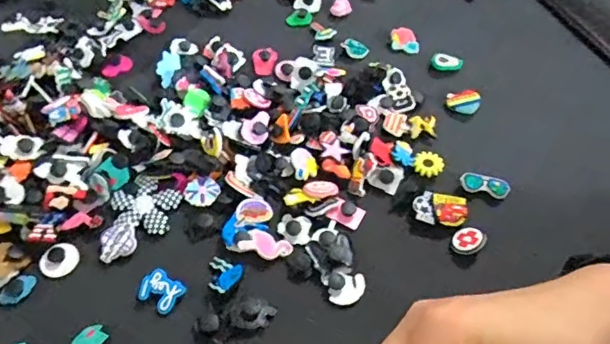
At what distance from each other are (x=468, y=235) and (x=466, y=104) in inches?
5.34

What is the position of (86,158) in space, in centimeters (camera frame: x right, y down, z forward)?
(-16.7, -1.0, 38.1)

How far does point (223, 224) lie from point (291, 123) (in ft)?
0.340

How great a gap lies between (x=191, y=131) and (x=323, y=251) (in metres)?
0.153

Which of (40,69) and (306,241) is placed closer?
(306,241)

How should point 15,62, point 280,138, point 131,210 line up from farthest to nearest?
1. point 15,62
2. point 280,138
3. point 131,210

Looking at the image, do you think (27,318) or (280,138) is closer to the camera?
(27,318)

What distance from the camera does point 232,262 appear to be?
1.132ft

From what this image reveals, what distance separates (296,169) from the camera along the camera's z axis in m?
0.392

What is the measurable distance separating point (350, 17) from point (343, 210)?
0.234 metres

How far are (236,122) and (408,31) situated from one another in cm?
21.0

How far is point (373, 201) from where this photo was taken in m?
0.382

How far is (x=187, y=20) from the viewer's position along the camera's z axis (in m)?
0.509

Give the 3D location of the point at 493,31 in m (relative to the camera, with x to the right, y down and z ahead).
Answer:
(0.208, -0.155, 0.548)

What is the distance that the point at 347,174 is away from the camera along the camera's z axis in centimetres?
39.1

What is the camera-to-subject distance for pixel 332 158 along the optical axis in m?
0.397

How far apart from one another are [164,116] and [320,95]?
134mm

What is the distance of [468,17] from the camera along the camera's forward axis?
55.3 cm

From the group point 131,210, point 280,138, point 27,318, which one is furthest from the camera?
point 280,138

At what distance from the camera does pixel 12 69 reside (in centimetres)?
44.5

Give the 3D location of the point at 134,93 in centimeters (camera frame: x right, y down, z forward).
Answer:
(-15.0, -6.9, 43.6)

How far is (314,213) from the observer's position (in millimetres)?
369

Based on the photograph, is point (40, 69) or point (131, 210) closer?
point (131, 210)
